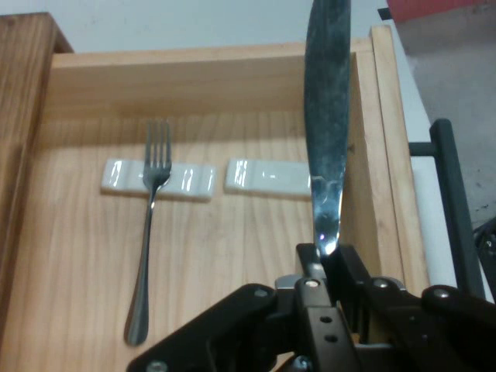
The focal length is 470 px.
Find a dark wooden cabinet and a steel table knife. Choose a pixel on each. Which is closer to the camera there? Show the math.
Dark wooden cabinet: pixel (20, 94), depth: about 42.2 cm
Steel table knife: pixel (327, 116), depth: about 17.5 cm
Comparison: 17.5 < 42.2
Closer to the camera: steel table knife
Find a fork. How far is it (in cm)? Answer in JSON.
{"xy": [149, 232], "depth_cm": 46.3}
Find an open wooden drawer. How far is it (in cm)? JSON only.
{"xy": [379, 156], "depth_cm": 37.8}
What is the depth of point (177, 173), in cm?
47.7
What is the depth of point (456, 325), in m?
0.124
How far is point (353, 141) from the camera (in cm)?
43.3
